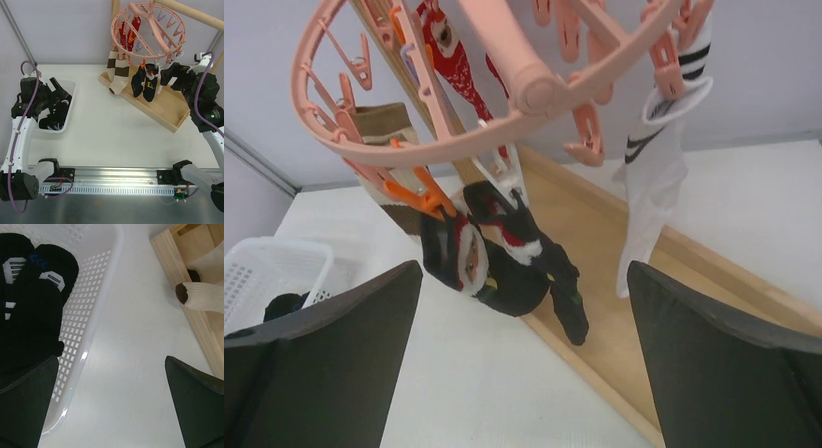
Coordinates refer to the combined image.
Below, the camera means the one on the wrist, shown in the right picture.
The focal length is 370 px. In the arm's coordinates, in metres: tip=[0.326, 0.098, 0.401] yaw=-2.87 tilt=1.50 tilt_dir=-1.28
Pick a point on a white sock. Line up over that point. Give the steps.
White sock: pixel (654, 185)
Where the gripper would land: (611, 413)
Error right in the picture ≈ 0.084 m
Error up in the picture ≈ 0.161 m
Picture right, in the arm's axes = (cos(yaw), sin(yaw)) = (cos(-2.87), sin(-2.87)) = (-0.963, -0.268)
Picture up, in the arm's axes = (-sin(yaw), cos(yaw)) = (0.268, -0.963)
Move = error right × picture right + error up × picture up = 0.084 × (-0.963, -0.268) + 0.161 × (0.268, -0.963) = (-0.038, -0.178) m
Goal = tip + move = (0.326, 0.098) + (-0.038, -0.178) = (0.288, -0.080) m
Length of the move = √((-0.038)² + (-0.178)²) = 0.182 m
Lined up to begin with (within 0.02 m)? 0.182 ≥ 0.02, so no
